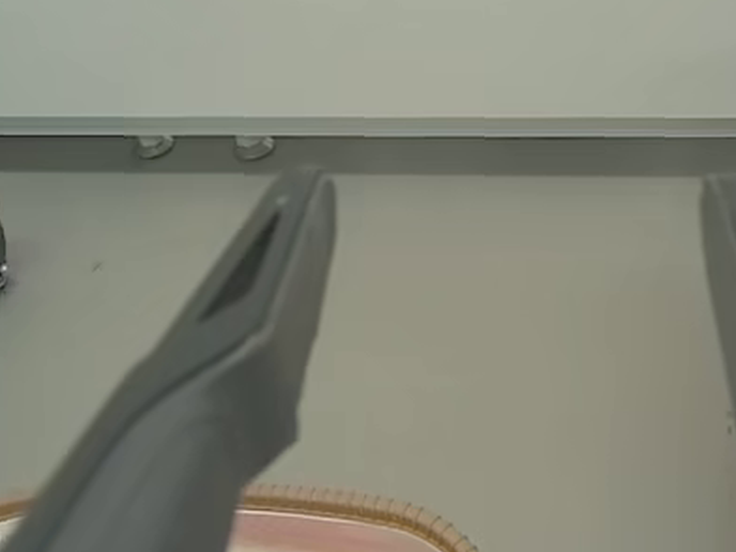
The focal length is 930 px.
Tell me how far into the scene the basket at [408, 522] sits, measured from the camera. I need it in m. Approx. 0.452 m
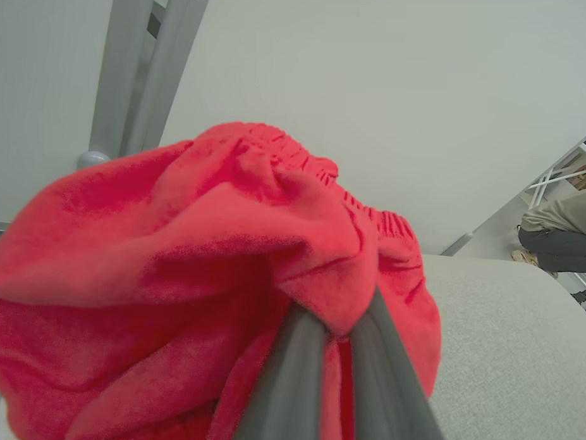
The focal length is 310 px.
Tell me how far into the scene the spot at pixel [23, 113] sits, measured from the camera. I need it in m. Approx. 0.389 m
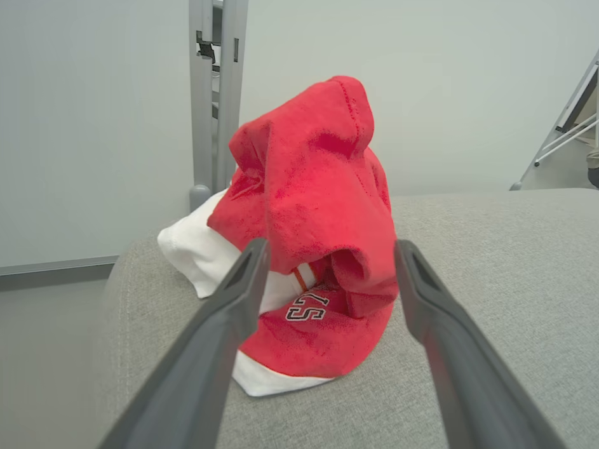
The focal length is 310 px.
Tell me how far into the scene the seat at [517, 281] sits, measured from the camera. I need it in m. Approx. 0.324 m
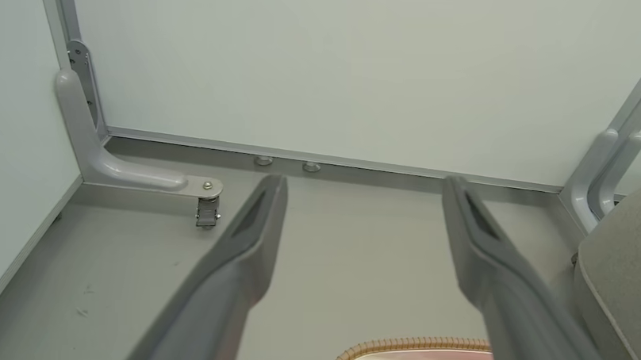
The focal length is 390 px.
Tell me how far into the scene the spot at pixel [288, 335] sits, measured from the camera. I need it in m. Approx. 0.580 m
